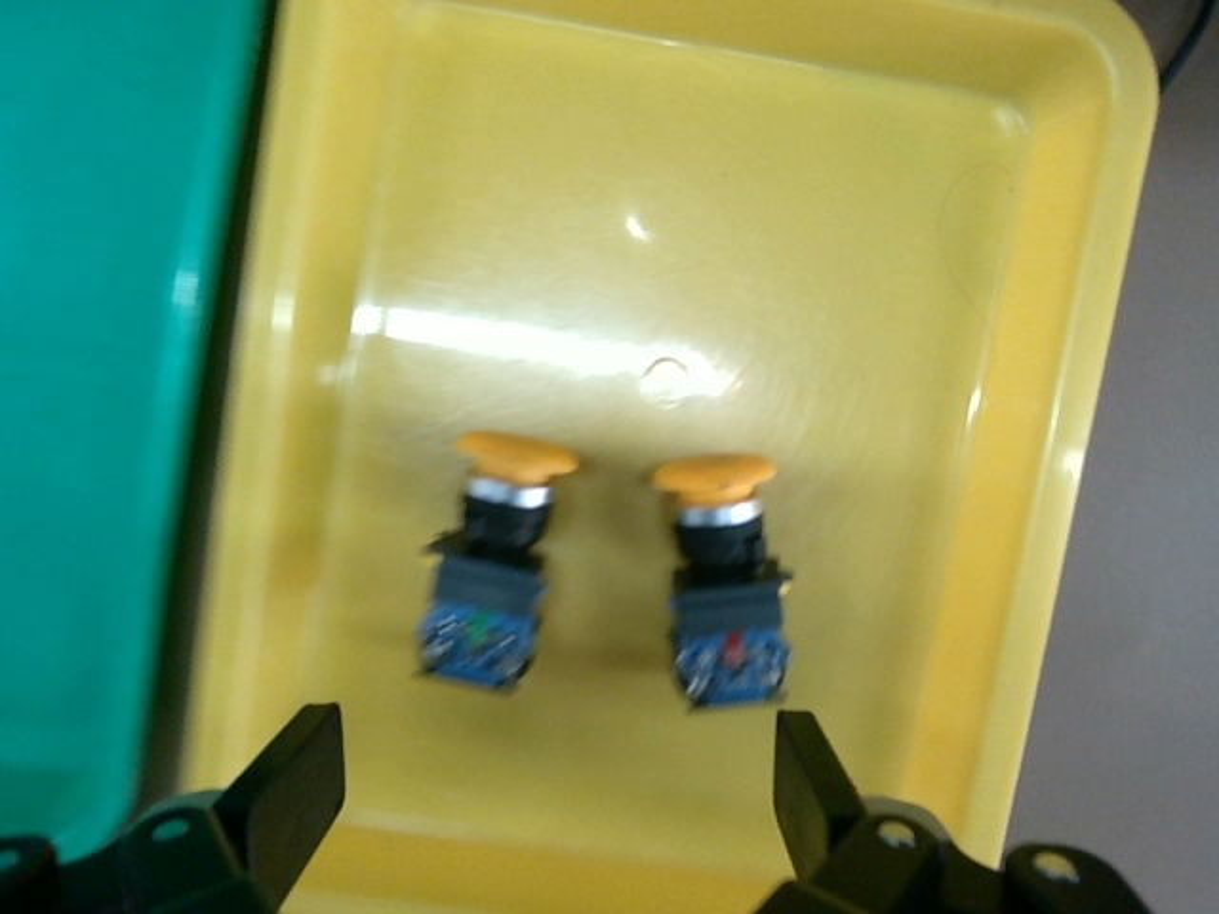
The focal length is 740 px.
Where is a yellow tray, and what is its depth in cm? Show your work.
Location: (762, 229)
Opposite edges: (221, 457), (1082, 457)
Span in the image = 1082 - 221 = 861 px
Actual span ~ 26.9 cm
Depth = focal length * actual span / span in the image = 740 * 26.9 / 861 = 23.1 cm
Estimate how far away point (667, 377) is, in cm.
25.4
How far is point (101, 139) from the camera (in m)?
0.242
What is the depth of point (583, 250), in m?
0.249
